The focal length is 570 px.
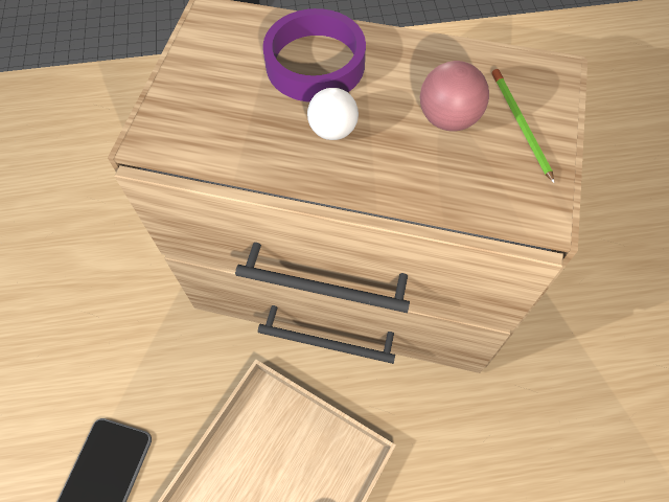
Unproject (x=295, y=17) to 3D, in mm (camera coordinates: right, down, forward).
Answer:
(-36, -217, 533)

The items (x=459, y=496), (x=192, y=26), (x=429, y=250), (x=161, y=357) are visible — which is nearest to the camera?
(x=429, y=250)

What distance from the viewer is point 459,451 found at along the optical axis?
2.228 feet

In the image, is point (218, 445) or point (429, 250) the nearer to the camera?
point (429, 250)

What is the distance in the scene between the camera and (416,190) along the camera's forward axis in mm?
471

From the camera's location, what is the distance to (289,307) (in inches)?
26.47

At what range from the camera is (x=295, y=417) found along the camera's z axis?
696 mm

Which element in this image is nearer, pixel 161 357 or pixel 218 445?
pixel 218 445

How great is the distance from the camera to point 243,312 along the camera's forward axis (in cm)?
72.5

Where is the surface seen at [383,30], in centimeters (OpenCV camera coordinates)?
(4.7, -21.3, 55.7)

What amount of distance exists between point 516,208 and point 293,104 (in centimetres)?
21.5

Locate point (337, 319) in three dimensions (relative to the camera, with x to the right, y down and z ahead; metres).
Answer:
(0.003, 0.080, 0.668)

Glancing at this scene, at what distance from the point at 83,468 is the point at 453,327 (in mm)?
455

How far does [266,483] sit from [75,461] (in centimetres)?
22.5

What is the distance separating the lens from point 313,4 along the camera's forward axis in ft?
6.988

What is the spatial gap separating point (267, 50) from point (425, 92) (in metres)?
0.151

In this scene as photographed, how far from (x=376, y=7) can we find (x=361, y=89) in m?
1.768

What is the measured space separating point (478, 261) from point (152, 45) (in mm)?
1898

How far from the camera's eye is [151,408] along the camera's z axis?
2.318 ft

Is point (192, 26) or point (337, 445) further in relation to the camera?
point (337, 445)

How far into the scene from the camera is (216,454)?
0.678 metres

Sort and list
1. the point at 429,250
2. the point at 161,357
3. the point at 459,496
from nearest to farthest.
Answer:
the point at 429,250 < the point at 459,496 < the point at 161,357

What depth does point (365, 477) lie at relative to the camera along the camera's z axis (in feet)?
2.179
